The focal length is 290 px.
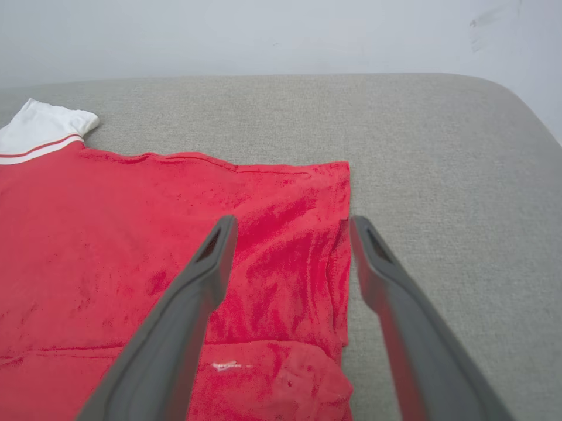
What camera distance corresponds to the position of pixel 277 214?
0.24 meters

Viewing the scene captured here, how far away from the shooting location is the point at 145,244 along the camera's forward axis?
0.24 m

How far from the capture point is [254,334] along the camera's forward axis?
18.8 centimetres

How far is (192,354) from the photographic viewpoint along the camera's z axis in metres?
0.07

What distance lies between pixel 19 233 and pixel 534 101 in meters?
0.88

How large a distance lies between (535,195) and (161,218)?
0.34m

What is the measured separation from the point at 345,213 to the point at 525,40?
56.0 centimetres

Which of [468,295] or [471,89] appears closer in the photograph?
[468,295]

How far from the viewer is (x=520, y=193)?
259mm

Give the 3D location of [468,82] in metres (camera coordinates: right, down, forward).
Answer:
(0.259, -0.177, 0.383)

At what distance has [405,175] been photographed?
0.891 ft

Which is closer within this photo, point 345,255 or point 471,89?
point 345,255

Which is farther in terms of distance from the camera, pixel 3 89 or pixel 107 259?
pixel 3 89

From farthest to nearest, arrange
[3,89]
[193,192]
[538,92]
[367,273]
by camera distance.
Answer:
[538,92] → [3,89] → [193,192] → [367,273]

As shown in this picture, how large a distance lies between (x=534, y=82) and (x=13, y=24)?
102.3 centimetres

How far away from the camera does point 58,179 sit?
290 millimetres

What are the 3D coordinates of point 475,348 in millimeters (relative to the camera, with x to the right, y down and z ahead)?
(131, 93, 187)

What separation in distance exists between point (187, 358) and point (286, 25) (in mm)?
570

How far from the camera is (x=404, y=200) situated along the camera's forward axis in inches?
10.00

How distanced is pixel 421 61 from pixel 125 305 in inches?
24.09

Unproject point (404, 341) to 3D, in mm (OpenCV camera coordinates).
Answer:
(29, 30, 66)

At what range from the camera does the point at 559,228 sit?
0.24 m

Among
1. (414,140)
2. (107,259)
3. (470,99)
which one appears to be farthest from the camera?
(470,99)
